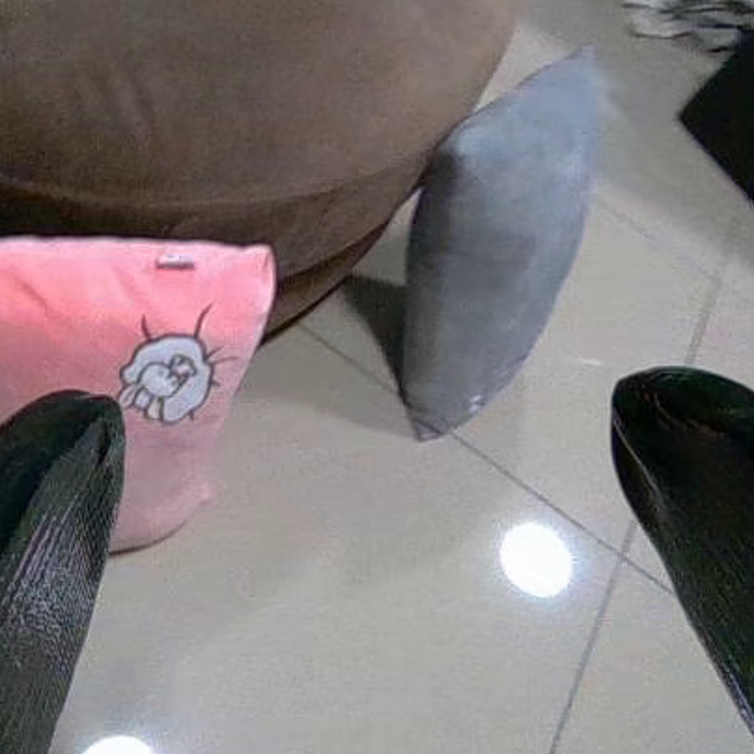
The width of the grey pillow near (x=502, y=208) is 6.6 in.
Ranking the grey pillow near (x=502, y=208) and the small cartoon motif by depth, the farther comes out as the grey pillow.
The span of the grey pillow near (x=502, y=208) along its longest direction is 15.8 in.
From where the picture was taken, the pink pillow near (x=8, y=320) is about 19.2 in away.
